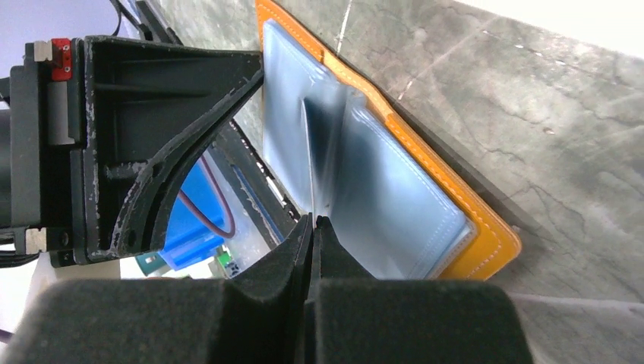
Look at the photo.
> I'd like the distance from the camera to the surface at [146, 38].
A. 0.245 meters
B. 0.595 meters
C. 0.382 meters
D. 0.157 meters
C
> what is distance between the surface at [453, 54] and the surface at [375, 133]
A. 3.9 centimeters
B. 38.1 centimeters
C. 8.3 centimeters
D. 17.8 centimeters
A
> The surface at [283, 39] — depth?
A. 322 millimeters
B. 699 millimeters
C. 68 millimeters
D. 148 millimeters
D
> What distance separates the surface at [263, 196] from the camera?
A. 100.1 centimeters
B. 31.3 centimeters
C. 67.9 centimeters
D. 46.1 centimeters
B
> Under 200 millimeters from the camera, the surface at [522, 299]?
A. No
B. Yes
B
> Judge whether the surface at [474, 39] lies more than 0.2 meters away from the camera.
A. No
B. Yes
A
